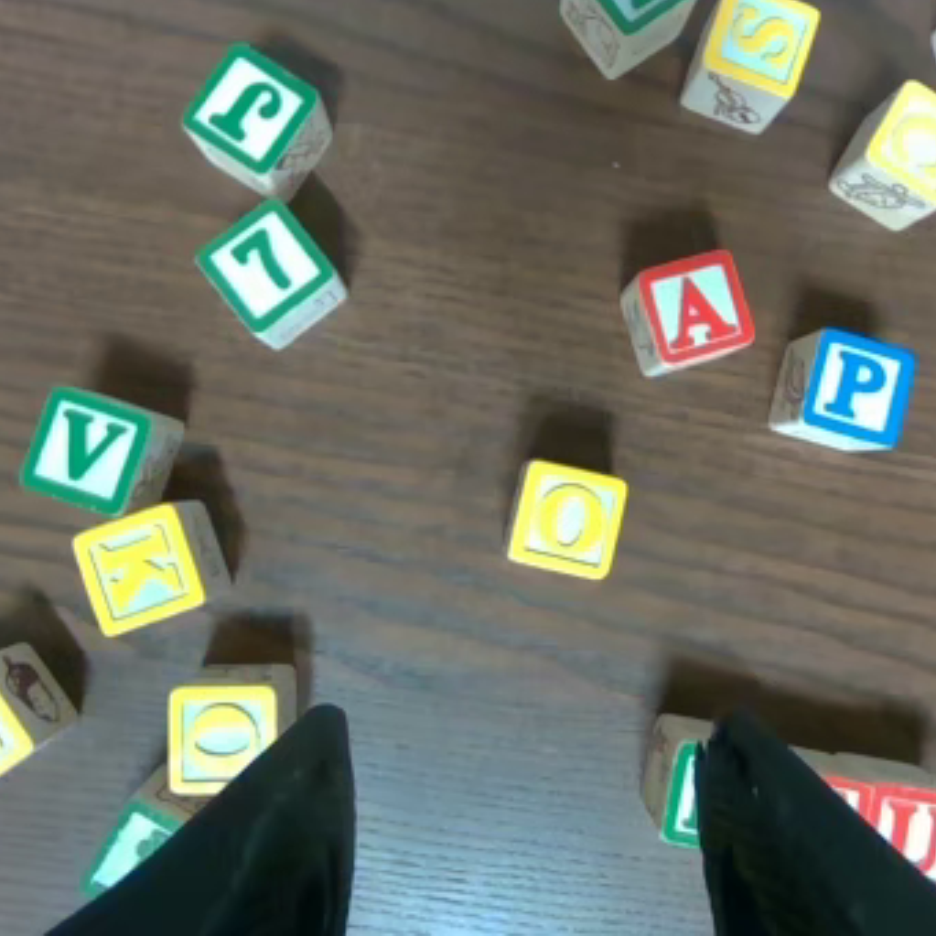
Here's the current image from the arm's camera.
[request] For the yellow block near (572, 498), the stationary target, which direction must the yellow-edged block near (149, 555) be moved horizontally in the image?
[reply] right
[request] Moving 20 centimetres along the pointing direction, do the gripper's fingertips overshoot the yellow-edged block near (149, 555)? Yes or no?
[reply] yes
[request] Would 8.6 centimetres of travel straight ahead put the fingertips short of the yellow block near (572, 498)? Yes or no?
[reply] yes
